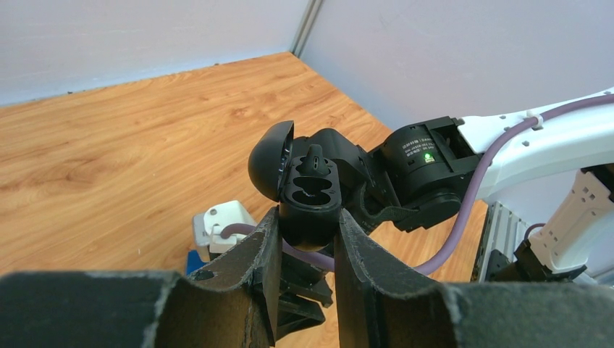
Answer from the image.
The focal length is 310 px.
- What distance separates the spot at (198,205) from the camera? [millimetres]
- 457 millimetres
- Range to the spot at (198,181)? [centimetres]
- 48.5 centimetres
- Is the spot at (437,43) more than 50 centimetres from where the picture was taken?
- yep
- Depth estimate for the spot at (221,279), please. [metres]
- 0.071 metres
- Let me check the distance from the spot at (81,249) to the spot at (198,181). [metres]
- 0.175 metres
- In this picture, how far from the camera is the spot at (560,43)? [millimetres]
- 643 millimetres
